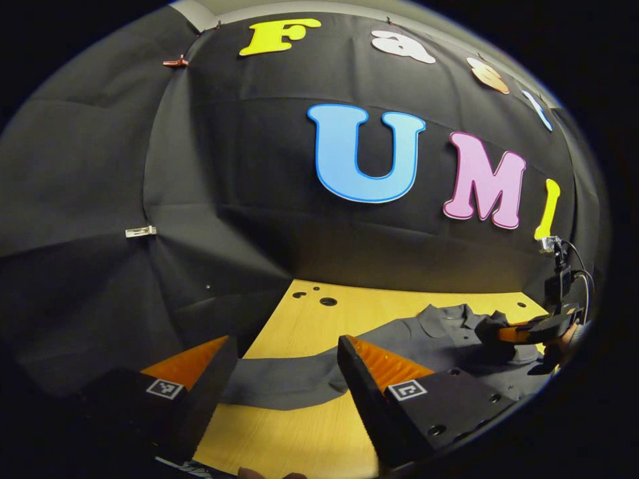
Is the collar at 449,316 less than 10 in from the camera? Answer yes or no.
No.
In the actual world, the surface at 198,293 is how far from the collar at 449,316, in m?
0.786 m.
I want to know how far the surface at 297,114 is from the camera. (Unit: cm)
50.0 cm.
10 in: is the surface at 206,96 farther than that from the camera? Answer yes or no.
Yes.
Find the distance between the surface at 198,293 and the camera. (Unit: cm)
58.5 cm.
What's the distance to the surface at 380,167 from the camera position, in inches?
21.7 in.
